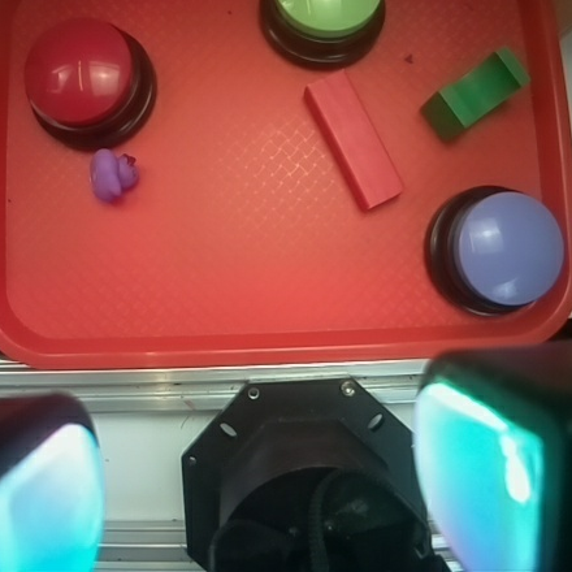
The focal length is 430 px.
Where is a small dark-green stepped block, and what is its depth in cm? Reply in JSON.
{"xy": [476, 94], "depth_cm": 28.0}
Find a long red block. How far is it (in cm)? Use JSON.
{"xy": [352, 139], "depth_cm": 28.6}
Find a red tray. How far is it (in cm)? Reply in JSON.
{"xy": [234, 260], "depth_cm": 29.5}
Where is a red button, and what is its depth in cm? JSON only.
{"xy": [79, 66], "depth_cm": 26.5}
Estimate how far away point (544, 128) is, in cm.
29.9
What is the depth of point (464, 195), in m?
0.28
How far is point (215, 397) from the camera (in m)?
0.29
